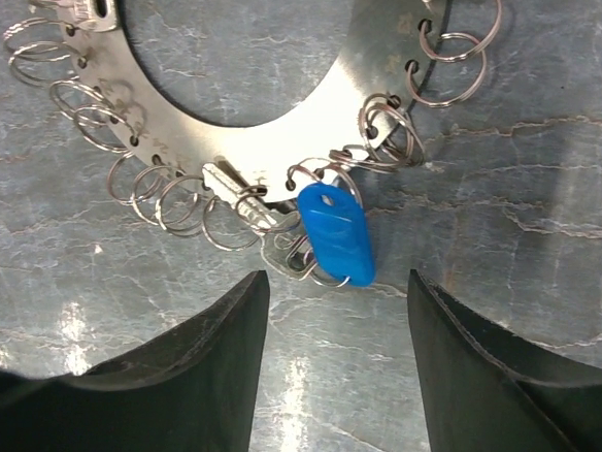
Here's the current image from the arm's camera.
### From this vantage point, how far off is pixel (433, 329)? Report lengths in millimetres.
104

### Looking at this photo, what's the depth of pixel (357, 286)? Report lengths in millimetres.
161

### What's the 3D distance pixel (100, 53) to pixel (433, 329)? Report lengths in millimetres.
151

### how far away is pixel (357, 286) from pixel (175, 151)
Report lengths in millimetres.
83

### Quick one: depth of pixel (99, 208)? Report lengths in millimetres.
197

